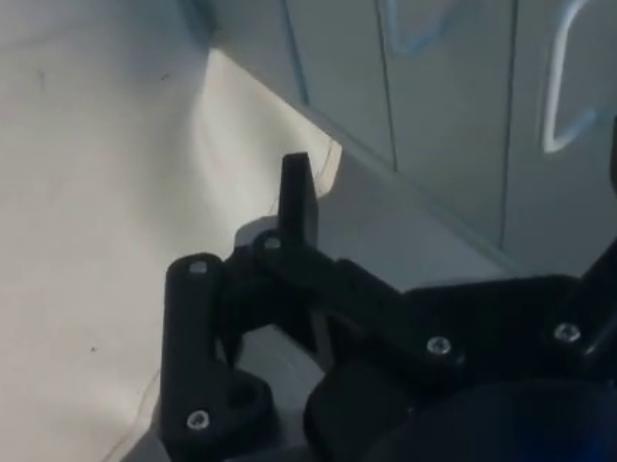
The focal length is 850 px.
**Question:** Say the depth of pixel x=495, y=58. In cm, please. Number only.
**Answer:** 33.5

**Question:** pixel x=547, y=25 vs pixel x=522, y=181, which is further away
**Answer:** pixel x=522, y=181

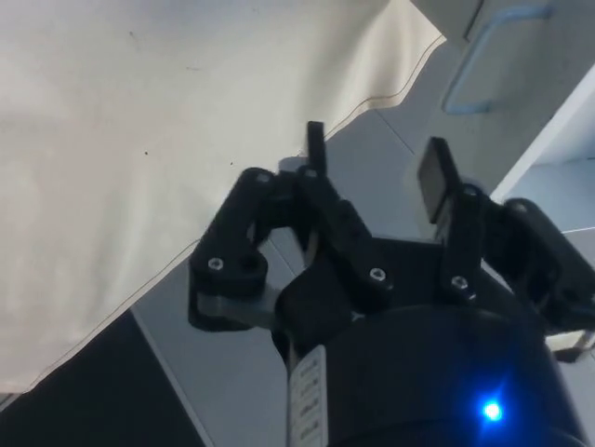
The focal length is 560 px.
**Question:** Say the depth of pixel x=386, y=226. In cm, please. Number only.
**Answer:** 134.6

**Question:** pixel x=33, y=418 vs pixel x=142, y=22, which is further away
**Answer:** pixel x=33, y=418

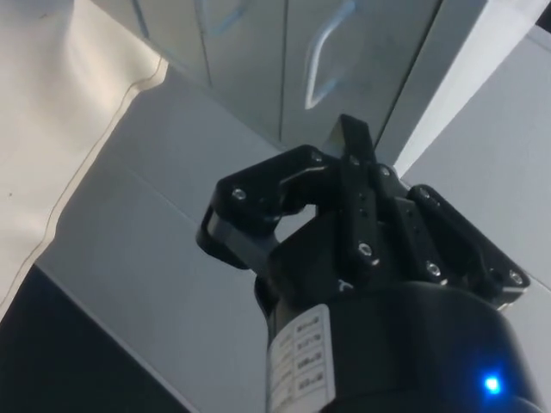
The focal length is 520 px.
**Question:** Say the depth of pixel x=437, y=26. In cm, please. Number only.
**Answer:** 22.6

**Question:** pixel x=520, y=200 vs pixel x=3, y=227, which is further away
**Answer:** pixel x=520, y=200

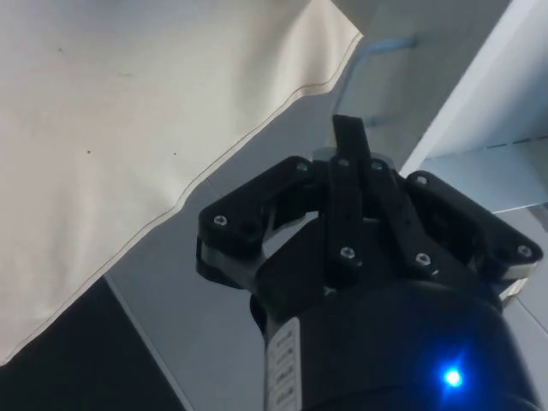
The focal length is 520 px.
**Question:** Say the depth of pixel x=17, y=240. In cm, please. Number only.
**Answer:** 59.2

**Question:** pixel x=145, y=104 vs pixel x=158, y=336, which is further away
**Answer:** pixel x=158, y=336

